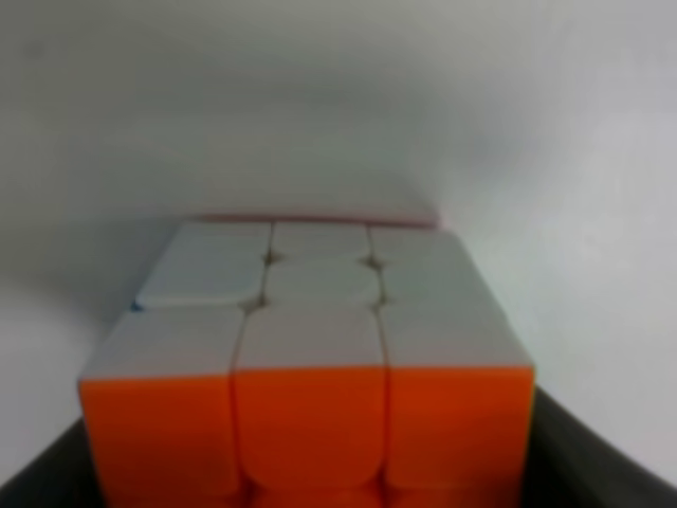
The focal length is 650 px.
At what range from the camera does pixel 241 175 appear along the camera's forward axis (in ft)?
0.442

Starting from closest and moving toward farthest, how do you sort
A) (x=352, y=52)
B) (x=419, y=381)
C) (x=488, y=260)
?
(x=419, y=381) → (x=352, y=52) → (x=488, y=260)

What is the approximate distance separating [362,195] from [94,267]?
2.39 inches

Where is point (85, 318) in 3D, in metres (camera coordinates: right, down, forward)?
(-0.059, 0.011, 0.149)

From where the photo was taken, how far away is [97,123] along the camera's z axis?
0.129m

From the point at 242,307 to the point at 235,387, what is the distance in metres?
0.020

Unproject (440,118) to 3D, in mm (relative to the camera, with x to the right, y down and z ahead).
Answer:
(19, -30, 131)

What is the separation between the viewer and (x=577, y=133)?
0.436 feet

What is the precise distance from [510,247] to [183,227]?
0.071 m

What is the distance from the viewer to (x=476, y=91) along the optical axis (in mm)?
129

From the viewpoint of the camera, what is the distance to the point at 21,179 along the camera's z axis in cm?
13.4

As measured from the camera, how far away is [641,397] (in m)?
0.162

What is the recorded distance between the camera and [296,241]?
13.0cm

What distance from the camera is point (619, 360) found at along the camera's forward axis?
15.7 cm

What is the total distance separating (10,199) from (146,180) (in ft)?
0.094

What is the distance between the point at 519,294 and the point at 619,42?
0.056m

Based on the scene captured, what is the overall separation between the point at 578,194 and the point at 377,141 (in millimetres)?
44

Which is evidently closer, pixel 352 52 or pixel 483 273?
pixel 352 52

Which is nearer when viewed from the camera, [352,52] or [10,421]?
[352,52]

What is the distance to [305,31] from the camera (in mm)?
123

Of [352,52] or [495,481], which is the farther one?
[352,52]

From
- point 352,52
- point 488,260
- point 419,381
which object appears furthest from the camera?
point 488,260

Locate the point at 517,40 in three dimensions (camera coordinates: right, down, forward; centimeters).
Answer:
(3.3, -4.3, 12.5)
